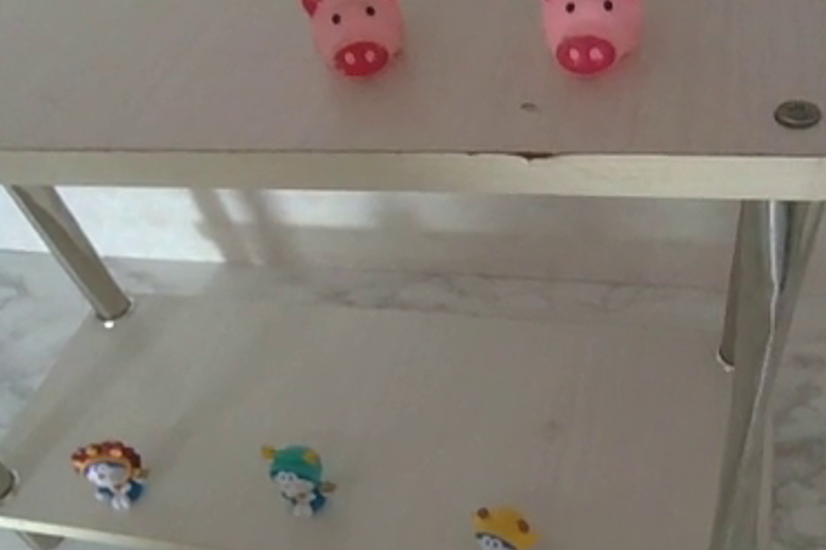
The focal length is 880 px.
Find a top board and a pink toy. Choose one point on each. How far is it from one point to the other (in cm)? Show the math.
Top board: at (125, 50), depth ≈ 33.4 cm
Pink toy: at (591, 5), depth ≈ 26.1 cm
Gap across the image ≈ 17.0 cm
Depth gap = 33.4 - 26.1 = 7.3 cm
Straight-line distance = √(gap across the image² + depth gap²) = √(17.0² + 7.3²) = 18.5 cm
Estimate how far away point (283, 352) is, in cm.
61.3
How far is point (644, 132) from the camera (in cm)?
25.2
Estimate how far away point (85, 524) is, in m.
0.538
